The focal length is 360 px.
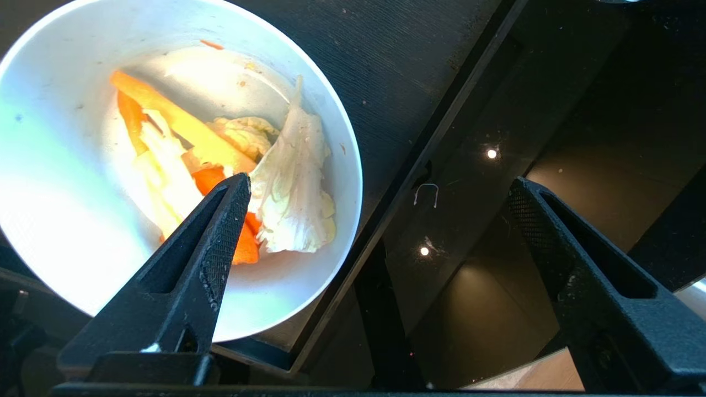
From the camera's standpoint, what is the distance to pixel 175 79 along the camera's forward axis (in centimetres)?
14.4

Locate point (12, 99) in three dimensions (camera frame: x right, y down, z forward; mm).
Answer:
(-114, -34, 117)

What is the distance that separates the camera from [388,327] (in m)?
0.209

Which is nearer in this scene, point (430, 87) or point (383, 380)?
point (430, 87)

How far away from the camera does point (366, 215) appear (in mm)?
178

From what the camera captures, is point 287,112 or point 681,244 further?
point 681,244

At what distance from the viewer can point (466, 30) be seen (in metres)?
0.151

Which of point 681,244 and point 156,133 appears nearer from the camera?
point 156,133

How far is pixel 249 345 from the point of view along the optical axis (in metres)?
0.186

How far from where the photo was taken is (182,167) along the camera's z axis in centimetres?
14.7

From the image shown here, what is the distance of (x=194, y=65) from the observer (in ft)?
0.459

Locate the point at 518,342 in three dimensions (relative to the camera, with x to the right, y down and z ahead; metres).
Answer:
(0.102, 0.089, 0.220)

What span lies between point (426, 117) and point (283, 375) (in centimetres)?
15.3

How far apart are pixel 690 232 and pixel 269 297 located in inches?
9.56

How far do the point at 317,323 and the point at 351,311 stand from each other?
0.025 meters

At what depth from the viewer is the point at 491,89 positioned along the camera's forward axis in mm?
172

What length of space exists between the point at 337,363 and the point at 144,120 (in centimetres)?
16.5

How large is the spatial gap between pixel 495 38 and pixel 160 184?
15.3 cm

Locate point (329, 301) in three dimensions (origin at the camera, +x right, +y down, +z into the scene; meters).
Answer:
(-0.013, 0.052, 0.182)

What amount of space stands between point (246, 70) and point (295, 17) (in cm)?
3.2

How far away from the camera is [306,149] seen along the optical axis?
0.144m
